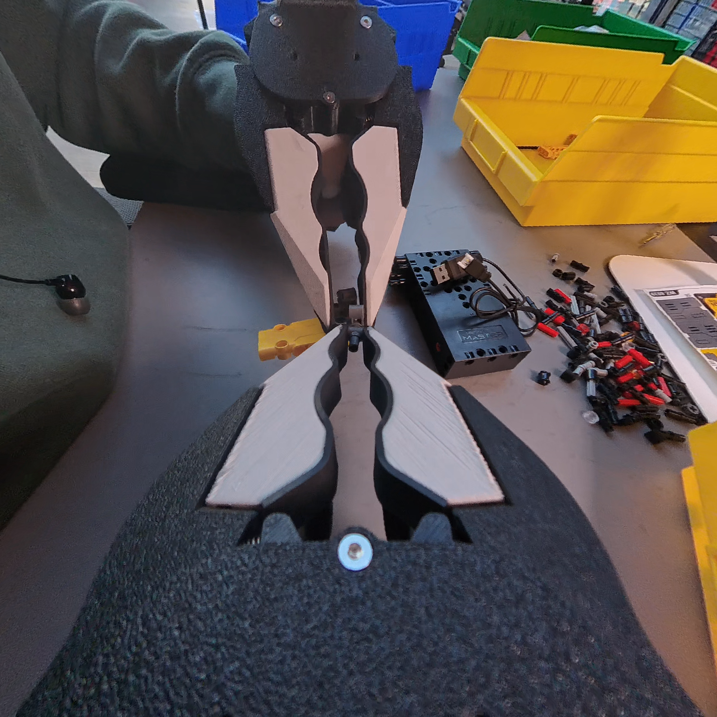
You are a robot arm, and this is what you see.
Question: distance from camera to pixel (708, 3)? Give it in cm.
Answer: 307.9

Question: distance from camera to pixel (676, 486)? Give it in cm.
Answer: 18.3

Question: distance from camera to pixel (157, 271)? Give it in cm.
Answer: 23.7

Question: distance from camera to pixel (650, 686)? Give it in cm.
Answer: 4.1

